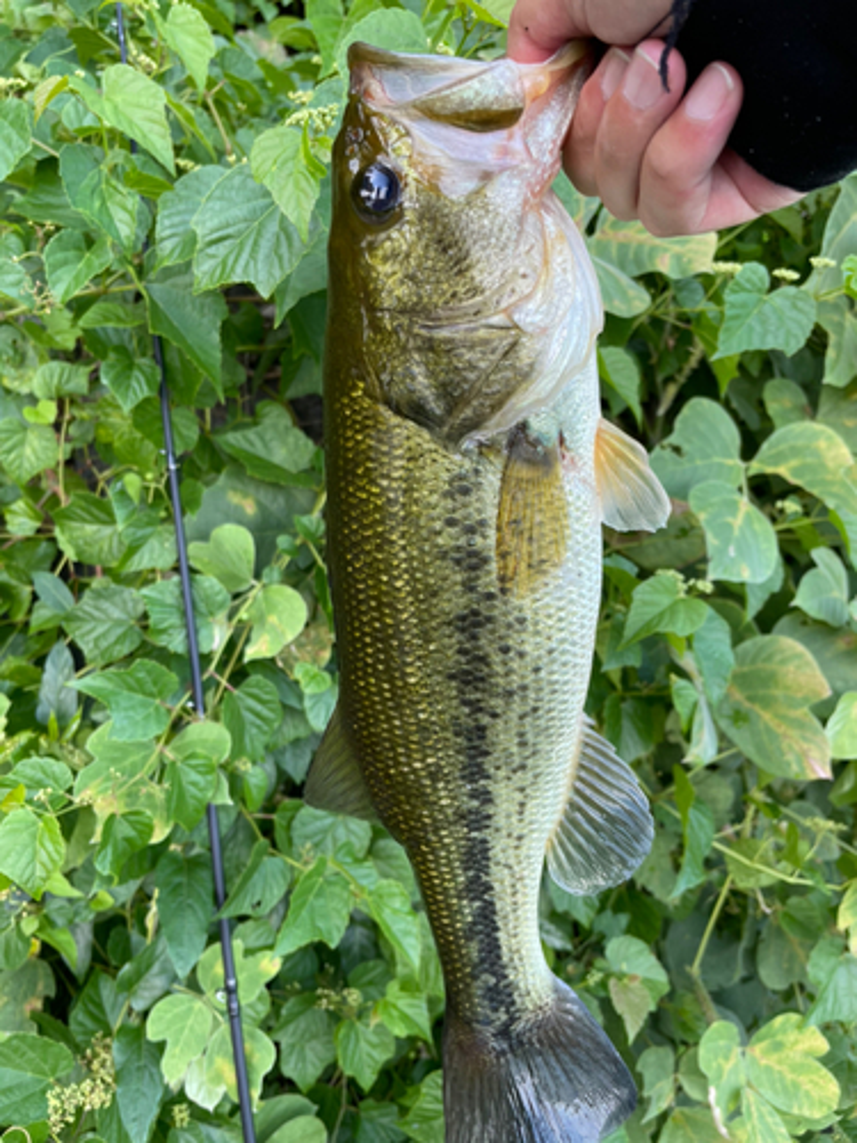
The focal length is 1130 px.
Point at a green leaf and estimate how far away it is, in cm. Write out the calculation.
Location: (778, 707)
Endpoints: (757, 638), (796, 776)
Apparent size = √((796 − 757)² + (776 − 638)²) = 143 px
Physical size ≈ 5.2 cm
Depth = focal length × physical size ÷ apparent size = 1130 × 5.2 ÷ 143 = 41.1 cm
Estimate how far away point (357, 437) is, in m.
0.290
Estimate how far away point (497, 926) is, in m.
0.329
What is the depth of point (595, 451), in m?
0.305
